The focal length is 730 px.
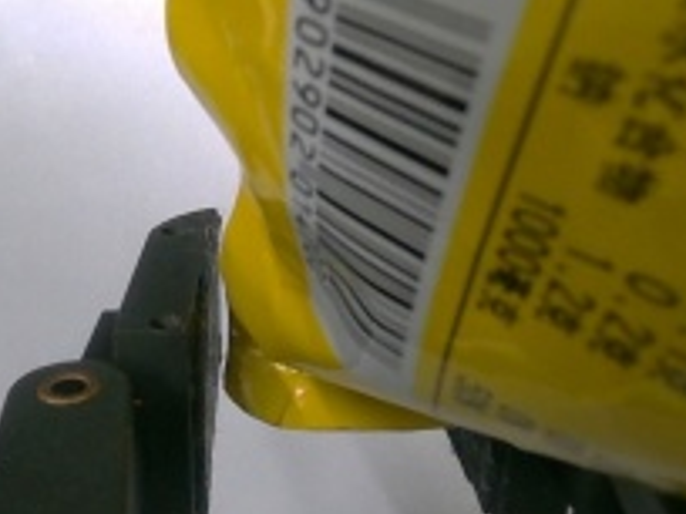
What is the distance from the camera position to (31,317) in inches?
7.24

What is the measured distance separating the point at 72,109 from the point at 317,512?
5.76 inches

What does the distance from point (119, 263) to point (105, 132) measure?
5.0cm

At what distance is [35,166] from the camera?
212 mm

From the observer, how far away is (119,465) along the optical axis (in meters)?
0.061

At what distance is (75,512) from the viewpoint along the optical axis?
0.056 metres

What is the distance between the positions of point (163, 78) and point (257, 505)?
5.59 inches

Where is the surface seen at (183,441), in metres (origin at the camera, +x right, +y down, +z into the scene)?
(-0.017, 0.020, 0.078)

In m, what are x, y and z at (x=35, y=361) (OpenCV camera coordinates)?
(-0.077, 0.026, 0.177)

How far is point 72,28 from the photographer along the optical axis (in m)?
0.248

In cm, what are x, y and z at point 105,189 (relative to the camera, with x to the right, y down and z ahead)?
(-7.0, -2.0, 20.9)

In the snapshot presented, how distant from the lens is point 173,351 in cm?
7.8

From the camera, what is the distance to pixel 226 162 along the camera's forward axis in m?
0.216

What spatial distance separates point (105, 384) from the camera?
0.071 metres

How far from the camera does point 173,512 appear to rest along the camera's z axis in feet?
0.262
